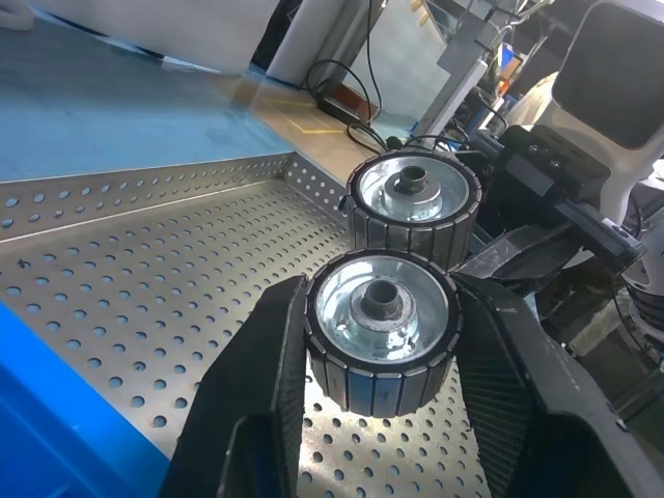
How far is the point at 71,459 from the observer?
0.374 ft

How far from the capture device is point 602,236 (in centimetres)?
14.6

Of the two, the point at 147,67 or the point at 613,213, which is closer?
the point at 613,213

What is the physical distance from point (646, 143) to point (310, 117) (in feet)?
2.58

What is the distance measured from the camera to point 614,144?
0.15 m

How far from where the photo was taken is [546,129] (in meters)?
0.17

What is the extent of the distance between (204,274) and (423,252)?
0.21 meters

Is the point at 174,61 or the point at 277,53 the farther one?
the point at 277,53

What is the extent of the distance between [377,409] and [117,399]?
146 mm

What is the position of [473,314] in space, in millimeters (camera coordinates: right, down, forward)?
(31, 14, 92)

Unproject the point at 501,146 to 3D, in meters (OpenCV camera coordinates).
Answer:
(0.068, -0.043, 0.166)

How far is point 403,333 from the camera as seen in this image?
3.69 inches

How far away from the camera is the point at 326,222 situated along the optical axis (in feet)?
1.55

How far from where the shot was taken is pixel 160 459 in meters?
0.12

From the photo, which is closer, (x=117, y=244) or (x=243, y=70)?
(x=117, y=244)

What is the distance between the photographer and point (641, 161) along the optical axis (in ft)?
0.51

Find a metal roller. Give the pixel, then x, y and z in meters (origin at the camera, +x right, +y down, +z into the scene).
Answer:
[382, 328], at (0.011, 0.018, 0.094)

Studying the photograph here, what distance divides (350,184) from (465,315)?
0.05 metres
